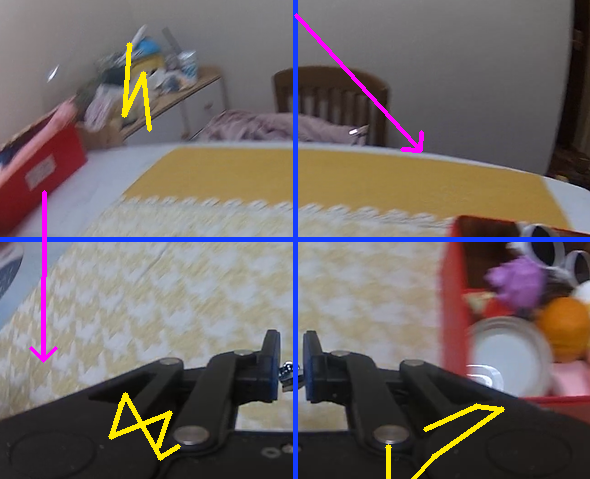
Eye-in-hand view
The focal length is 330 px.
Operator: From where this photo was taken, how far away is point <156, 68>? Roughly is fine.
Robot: Approx. 973 millimetres
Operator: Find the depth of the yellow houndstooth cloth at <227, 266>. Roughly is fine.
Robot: Approx. 355 millimetres
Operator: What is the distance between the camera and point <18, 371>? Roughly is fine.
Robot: Approx. 252 millimetres
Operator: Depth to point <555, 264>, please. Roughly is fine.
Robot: Approx. 249 millimetres
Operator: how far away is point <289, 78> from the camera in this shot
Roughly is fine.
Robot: Approx. 1098 millimetres
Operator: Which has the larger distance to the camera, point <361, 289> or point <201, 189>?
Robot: Point <201, 189>
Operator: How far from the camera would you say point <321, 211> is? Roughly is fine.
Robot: Approx. 417 millimetres
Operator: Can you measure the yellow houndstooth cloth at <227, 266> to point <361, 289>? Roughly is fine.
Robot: Approx. 142 millimetres
